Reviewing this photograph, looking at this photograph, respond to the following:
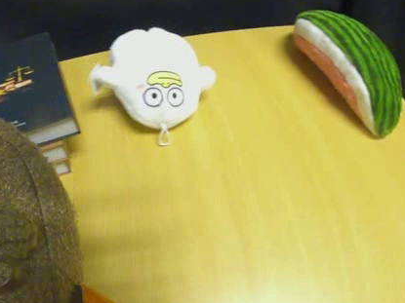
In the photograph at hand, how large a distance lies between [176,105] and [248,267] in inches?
11.14

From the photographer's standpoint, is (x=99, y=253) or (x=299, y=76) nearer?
(x=99, y=253)

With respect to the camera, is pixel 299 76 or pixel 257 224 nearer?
pixel 257 224

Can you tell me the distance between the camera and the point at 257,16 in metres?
0.87

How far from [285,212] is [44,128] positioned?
35.9cm

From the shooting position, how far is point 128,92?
0.48 m

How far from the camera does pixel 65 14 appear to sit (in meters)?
0.66

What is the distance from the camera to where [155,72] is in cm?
47.5

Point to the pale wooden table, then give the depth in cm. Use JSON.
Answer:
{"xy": [291, 239], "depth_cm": 41.5}

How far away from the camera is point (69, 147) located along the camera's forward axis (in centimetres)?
50.5

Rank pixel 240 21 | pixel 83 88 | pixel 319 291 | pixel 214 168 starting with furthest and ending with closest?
1. pixel 240 21
2. pixel 83 88
3. pixel 214 168
4. pixel 319 291

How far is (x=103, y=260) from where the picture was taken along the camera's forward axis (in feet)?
1.26

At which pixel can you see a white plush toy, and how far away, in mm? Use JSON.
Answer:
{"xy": [155, 77], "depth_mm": 473}

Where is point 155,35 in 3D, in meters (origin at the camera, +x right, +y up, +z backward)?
(-0.066, 0.228, -0.520)

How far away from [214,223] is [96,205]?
172 mm

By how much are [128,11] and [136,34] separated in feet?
0.83

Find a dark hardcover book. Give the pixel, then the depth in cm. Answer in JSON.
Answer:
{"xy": [23, 87], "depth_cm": 43.7}

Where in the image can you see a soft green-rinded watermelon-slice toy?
[355, 72]

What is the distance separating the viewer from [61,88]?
1.410ft

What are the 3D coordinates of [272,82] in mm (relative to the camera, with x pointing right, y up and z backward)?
(146, 151, -617)

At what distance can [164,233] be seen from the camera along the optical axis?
1.362 feet
